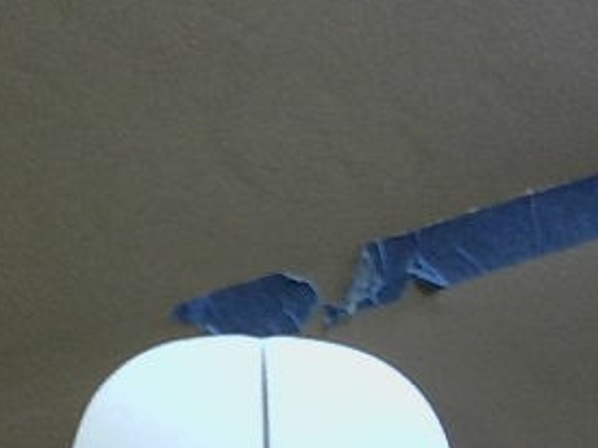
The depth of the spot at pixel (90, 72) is 16 centimeters.
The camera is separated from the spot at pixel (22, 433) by 15 centimeters.
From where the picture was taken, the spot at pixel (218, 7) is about 16 centimeters away.
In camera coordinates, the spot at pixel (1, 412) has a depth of 15 centimeters.
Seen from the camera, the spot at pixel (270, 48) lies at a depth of 16 centimeters.
